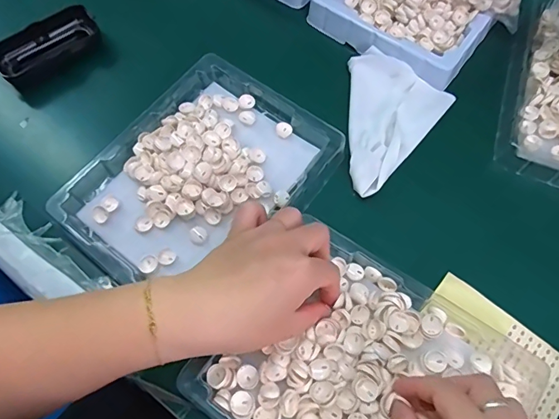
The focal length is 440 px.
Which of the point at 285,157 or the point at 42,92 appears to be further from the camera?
the point at 42,92

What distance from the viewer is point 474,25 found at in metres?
0.456

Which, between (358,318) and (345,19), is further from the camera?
(345,19)

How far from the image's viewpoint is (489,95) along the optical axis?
465mm

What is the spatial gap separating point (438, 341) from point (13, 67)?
48.9cm

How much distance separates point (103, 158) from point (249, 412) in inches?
9.71

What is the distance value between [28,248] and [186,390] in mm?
192

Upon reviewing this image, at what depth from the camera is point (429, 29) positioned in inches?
17.87

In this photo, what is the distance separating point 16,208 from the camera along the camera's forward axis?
0.404 m

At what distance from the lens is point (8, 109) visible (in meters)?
0.448

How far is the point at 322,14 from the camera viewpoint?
47.4cm

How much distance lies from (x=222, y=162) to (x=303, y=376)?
18.9 centimetres

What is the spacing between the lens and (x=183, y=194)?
38.4cm

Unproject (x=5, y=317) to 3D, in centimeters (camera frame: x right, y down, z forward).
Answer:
(-17.0, 6.7, 27.3)

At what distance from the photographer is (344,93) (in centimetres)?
44.6

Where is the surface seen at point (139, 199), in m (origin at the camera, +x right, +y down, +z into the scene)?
(-0.125, -0.009, 0.391)

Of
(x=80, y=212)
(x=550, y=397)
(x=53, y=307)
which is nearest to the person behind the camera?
(x=53, y=307)

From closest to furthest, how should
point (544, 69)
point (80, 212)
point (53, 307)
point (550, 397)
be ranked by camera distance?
point (53, 307)
point (550, 397)
point (80, 212)
point (544, 69)

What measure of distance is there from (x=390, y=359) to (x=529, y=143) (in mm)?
247

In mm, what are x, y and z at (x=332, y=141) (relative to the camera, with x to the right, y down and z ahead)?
(49, -63, 403)

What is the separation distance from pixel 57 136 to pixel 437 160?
39.3 centimetres

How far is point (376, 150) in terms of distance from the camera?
1.349 feet

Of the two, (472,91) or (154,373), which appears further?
(472,91)
